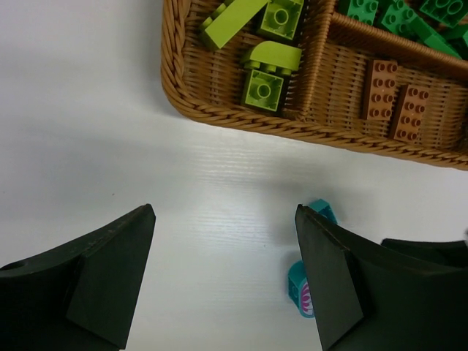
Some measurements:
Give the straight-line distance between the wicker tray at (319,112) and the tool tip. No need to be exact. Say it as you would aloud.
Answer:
Two hundred nine millimetres
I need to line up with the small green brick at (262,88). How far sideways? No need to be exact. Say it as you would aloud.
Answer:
Thirty-two millimetres to the right
